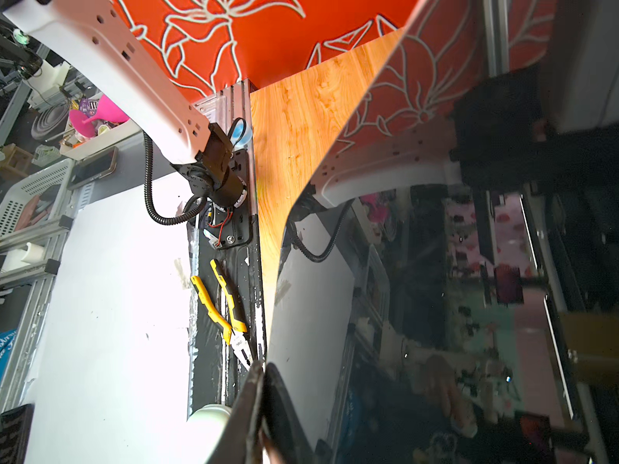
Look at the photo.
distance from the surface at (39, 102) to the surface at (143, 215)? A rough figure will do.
89 cm.
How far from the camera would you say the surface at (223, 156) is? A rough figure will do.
38 cm.
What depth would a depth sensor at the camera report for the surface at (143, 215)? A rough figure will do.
53 cm.
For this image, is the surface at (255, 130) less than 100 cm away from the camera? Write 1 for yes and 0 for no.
1
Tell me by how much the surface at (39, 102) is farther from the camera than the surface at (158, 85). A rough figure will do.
62 cm.
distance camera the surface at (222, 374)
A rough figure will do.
37 cm.
